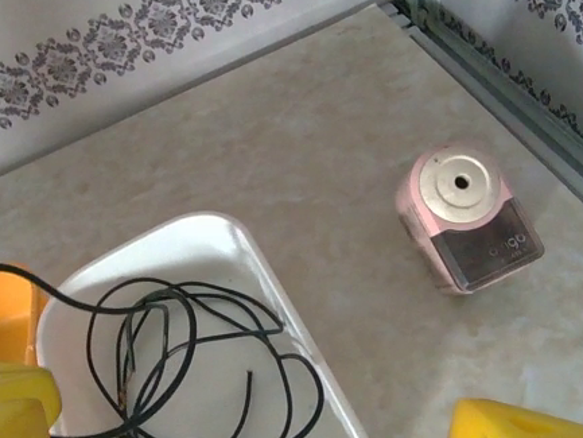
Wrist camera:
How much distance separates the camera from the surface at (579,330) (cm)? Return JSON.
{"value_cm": 33.7}

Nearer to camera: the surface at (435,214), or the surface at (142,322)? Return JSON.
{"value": "surface at (435,214)"}

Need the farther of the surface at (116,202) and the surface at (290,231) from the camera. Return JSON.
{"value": "surface at (116,202)"}

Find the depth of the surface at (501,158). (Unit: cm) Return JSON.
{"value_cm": 43.2}

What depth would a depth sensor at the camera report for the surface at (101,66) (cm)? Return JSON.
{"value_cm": 56.4}

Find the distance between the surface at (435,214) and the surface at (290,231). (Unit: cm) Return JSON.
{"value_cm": 14.3}

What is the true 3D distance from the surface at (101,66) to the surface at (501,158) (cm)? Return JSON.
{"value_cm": 41.2}

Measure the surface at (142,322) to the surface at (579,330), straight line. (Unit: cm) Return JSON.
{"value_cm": 29.7}

